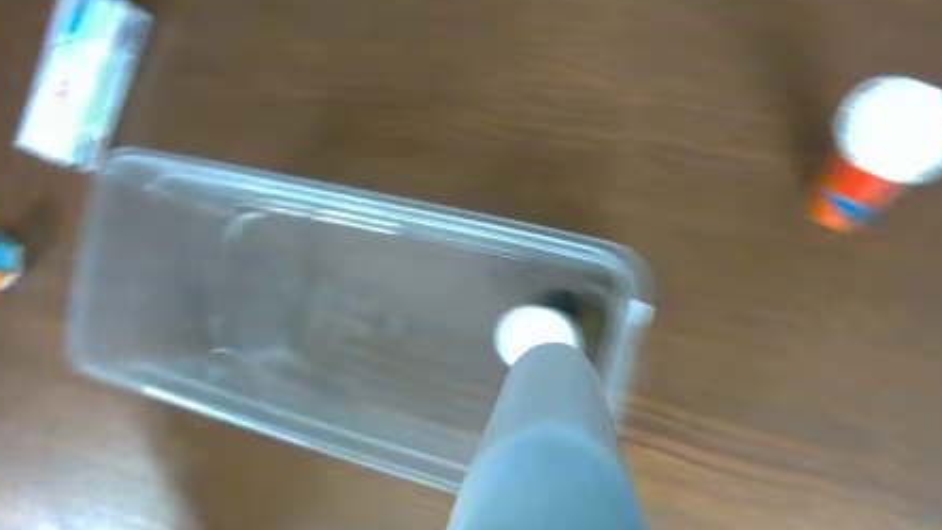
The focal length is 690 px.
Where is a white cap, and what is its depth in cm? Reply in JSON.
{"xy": [904, 126], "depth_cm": 24.5}
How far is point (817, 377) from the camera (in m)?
0.380
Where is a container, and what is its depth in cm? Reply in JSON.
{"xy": [290, 301], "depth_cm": 47.3}
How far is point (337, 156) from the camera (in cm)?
46.2
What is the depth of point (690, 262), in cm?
39.8
